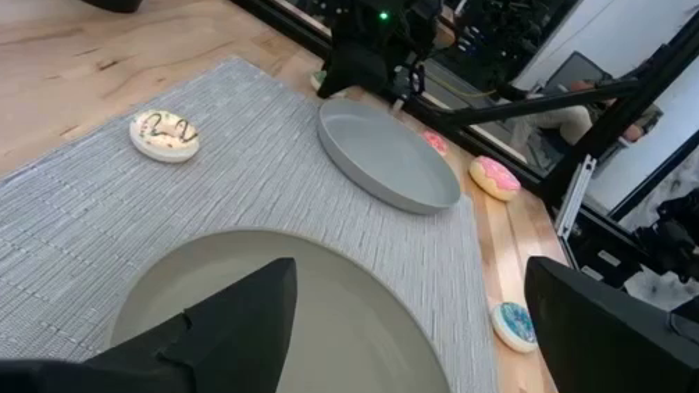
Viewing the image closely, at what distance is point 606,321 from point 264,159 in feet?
1.234

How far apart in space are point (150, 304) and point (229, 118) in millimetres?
248

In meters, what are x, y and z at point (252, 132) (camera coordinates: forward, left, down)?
(0.450, 0.095, -0.063)

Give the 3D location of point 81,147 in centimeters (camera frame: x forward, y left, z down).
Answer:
(31.7, 18.3, -3.3)

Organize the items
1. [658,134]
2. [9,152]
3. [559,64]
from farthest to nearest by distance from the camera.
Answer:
1. [559,64]
2. [658,134]
3. [9,152]

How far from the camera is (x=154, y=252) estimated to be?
28.2cm

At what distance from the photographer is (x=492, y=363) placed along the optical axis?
36.4 centimetres

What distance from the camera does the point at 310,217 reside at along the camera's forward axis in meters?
0.391

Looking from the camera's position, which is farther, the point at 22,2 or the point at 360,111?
the point at 360,111

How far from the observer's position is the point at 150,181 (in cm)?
32.7

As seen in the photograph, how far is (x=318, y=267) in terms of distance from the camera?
324mm

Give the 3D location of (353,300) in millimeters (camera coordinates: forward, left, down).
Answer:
(323, -3, 75)

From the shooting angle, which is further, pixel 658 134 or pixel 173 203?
pixel 658 134

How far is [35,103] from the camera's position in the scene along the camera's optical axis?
32.7 cm

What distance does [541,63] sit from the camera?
3444 mm

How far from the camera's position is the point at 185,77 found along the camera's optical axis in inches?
18.26

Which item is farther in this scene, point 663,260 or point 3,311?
point 663,260

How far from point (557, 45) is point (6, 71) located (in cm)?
371.1

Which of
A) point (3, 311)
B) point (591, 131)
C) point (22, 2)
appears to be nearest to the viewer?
point (3, 311)

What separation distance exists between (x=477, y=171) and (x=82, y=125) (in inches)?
20.17

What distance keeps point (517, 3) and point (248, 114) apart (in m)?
3.300

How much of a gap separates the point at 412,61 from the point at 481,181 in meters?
0.225

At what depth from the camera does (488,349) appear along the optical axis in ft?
1.232
